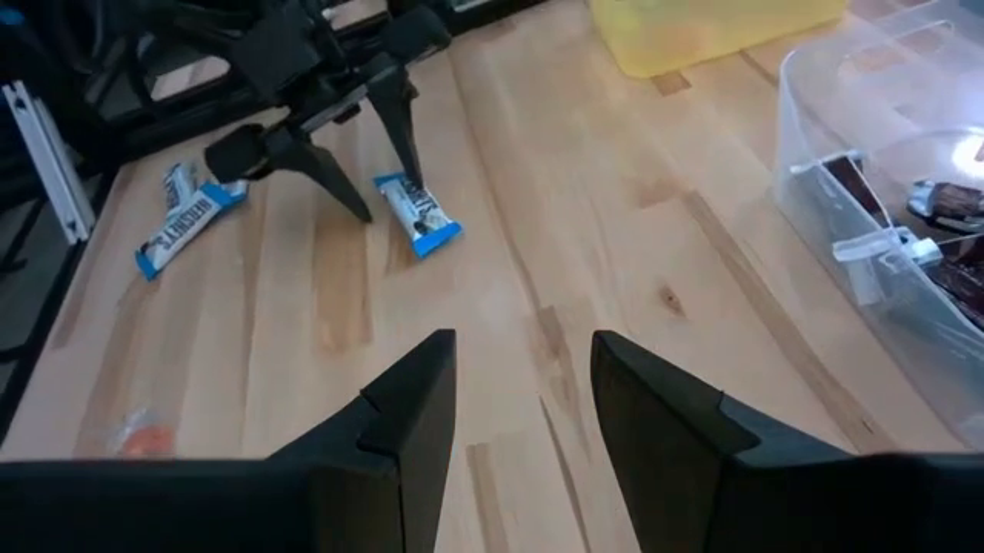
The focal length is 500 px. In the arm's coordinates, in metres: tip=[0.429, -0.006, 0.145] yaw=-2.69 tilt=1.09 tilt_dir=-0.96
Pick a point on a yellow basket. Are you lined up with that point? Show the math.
Yellow basket: at (664, 36)
Where the gripper would land, going straight down: (610, 526)
Offset right in the picture ≈ 0.092 m
Offset up in the picture ≈ 0.307 m
Picture right, in the arm's axes = (cos(yaw), sin(yaw)) = (cos(-2.69), sin(-2.69)) = (-0.900, -0.436)
Picture up, in the arm's axes = (-sin(yaw), cos(yaw)) = (0.436, -0.900)
Move = offset right · picture right + offset up · picture up = 0.092 · (-0.900, -0.436) + 0.307 · (0.436, -0.900) = (0.051, -0.316) m
Goal = tip + move = (0.429, -0.006) + (0.051, -0.316) = (0.480, -0.322) m
Distance to move = √(0.051² + (-0.316)²) = 0.320 m
Lined up (within 0.02 m)? 0.320 ≥ 0.02, so no
